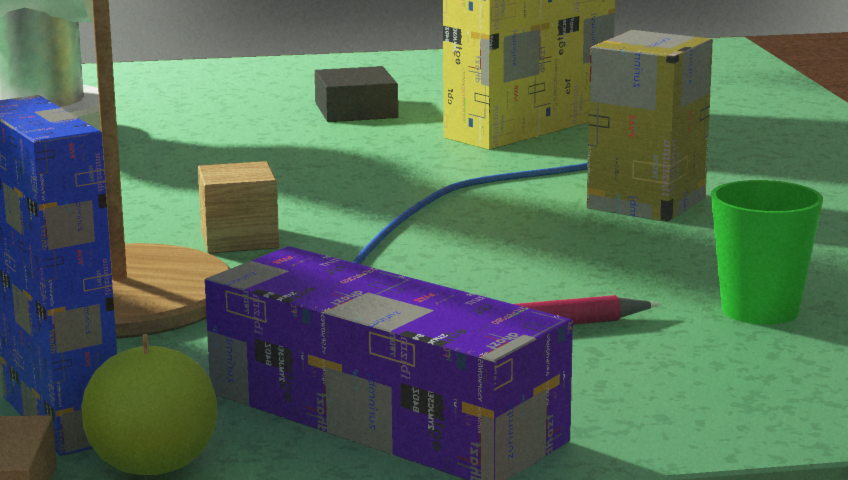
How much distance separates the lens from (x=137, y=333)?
3.571ft

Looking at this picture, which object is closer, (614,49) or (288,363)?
(288,363)

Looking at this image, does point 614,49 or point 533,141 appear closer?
point 614,49

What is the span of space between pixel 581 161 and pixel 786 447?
55.8 centimetres

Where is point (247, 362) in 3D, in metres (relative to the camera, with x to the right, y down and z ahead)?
(-0.099, 0.069, 0.980)

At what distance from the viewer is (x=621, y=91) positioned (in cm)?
129.1

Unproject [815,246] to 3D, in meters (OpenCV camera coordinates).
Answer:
(0.281, 0.005, 1.247)

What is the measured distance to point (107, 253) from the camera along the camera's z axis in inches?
35.89

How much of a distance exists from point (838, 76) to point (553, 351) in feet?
15.58

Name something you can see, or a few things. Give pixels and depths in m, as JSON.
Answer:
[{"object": "block", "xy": [238, 207], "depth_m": 1.235}]

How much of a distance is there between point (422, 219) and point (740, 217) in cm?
30.7

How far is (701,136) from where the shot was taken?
4.364ft

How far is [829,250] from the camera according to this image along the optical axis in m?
1.24

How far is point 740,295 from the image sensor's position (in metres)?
1.10

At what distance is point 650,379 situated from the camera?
1022 millimetres

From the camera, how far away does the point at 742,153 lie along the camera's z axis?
1478 mm

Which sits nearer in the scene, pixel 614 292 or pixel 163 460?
pixel 163 460

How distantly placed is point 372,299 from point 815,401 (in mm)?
261
